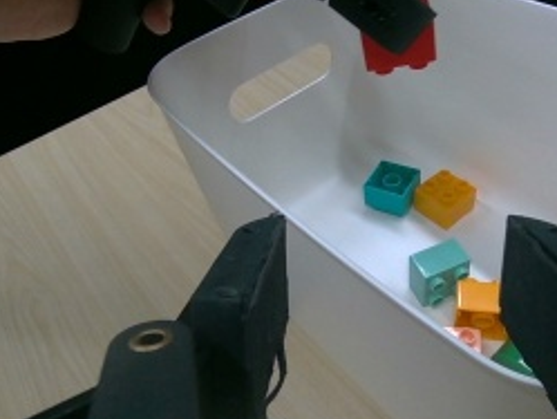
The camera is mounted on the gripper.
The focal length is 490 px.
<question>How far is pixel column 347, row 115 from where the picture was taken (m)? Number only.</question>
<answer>0.369</answer>
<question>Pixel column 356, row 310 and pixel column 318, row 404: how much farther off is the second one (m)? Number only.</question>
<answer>0.094</answer>
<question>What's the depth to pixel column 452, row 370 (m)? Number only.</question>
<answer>0.135</answer>
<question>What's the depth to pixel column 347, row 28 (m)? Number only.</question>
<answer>0.328</answer>
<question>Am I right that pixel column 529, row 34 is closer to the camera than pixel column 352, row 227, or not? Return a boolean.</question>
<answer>true</answer>
